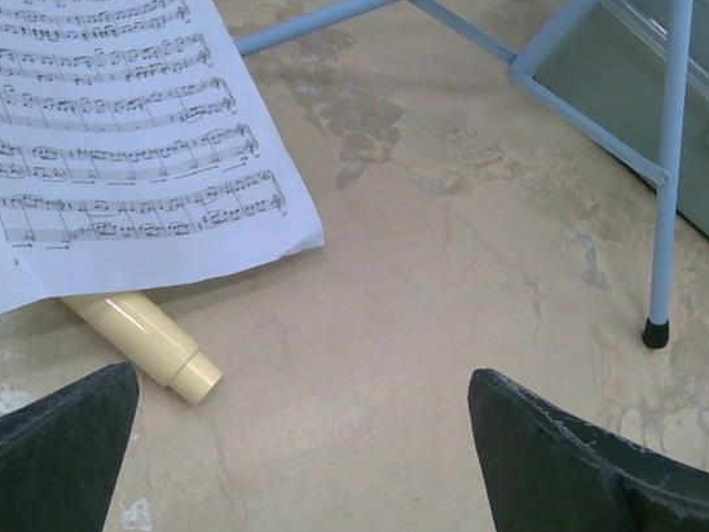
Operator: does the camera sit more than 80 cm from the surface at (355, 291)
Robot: no
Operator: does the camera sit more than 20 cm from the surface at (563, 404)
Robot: yes
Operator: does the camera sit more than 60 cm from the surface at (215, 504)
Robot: no
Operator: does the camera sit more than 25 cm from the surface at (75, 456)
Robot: no
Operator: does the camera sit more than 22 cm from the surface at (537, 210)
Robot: yes
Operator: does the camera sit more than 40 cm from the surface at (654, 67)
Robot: yes
